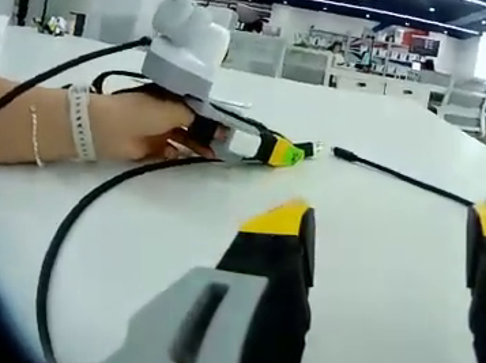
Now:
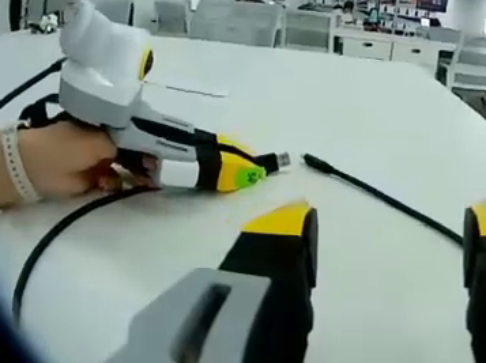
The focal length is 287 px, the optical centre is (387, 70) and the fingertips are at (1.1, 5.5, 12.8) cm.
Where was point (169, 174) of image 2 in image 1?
[237, 143]
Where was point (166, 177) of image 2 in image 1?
[235, 145]
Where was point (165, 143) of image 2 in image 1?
[233, 119]
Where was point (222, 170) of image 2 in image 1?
[276, 146]
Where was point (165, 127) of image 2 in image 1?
[224, 110]
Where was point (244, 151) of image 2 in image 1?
[285, 138]
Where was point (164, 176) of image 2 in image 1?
[233, 144]
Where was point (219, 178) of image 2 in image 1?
[273, 153]
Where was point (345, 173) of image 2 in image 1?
[368, 161]
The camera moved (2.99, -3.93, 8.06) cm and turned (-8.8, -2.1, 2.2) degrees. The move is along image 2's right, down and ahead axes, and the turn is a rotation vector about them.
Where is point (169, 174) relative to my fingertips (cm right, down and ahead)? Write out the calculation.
In image 1: (237, 143)
Lens distortion: too large to triangulate
Depth ≈ 14.0 cm
Right of the camera ≈ -14.4 cm
Down from the camera ≈ 6.9 cm
From the fingertips = (right, down, depth) - fingertips = (-14.4, 6.9, 14.0) - (1.1, 5.5, 12.8) = (-15.5, 1.4, 1.2) cm
Between the fingers? no
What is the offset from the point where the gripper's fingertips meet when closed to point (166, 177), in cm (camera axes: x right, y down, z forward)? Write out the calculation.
In image 1: (235, 145)
Lens distortion: too large to triangulate
Depth ≈ 13.8 cm
Right of the camera ≈ -14.6 cm
Down from the camera ≈ 7.0 cm
From the fingertips = (right, down, depth) - fingertips = (-14.6, 7.0, 13.8) - (1.1, 5.5, 12.8) = (-15.7, 1.5, 1.0) cm
Between the fingers? no
